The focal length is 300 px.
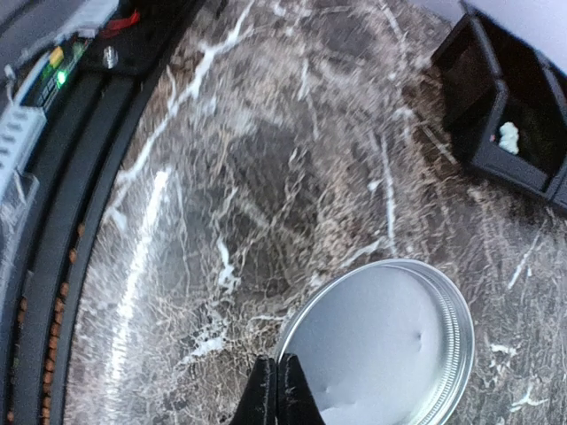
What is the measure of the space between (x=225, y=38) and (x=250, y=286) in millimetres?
205

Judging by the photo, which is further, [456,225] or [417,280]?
[456,225]

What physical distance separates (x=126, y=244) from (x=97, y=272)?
0.082 ft

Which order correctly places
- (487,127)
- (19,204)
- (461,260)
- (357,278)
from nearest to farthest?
(357,278)
(19,204)
(487,127)
(461,260)

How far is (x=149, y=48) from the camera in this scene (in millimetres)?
204

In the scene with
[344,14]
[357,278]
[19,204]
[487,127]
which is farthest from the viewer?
[344,14]

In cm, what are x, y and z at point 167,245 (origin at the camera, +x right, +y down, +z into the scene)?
(-6.3, 1.9, 17.2)

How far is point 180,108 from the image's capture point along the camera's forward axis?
0.663 ft

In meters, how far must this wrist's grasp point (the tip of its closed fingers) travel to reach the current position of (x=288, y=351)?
0.007

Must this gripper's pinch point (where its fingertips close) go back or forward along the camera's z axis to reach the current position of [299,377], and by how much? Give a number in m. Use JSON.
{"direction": "back", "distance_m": 0.018}

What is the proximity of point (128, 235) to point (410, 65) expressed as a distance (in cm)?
29.8

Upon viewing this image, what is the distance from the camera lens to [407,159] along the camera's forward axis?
0.223 meters

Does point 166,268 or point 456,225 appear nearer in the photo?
point 166,268

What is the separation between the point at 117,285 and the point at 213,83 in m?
0.158

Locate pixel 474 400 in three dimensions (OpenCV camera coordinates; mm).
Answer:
(155, 146, 170)

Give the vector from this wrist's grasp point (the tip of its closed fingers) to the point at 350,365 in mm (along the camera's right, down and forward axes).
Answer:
(28, 5, 9)

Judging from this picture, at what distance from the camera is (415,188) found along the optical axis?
0.216 metres

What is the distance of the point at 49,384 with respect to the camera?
13.1 centimetres

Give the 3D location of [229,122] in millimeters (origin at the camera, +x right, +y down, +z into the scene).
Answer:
(-32, -63, 205)

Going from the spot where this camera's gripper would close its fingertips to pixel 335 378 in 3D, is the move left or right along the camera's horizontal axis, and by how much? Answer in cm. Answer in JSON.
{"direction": "right", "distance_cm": 2.2}

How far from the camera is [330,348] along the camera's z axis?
3.95 inches

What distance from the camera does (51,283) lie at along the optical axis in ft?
0.492

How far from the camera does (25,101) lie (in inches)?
7.09

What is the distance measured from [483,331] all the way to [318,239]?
158 mm

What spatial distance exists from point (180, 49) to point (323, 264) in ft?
0.670

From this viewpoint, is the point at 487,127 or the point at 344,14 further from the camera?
the point at 344,14

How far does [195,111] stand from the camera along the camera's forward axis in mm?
203
